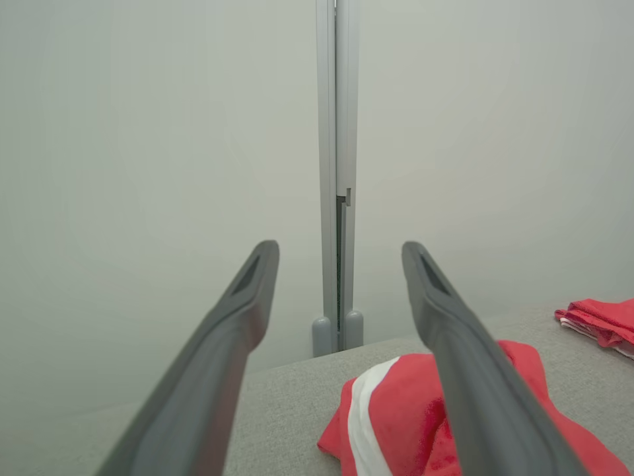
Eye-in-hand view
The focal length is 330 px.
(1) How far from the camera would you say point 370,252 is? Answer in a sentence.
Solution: The camera's distance to point 370,252 comes out to 63.9 cm.
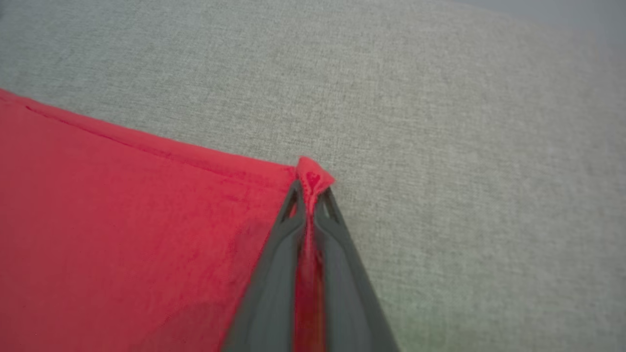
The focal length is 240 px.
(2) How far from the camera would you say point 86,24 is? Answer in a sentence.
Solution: The camera's distance to point 86,24 comes out to 14.6 cm.
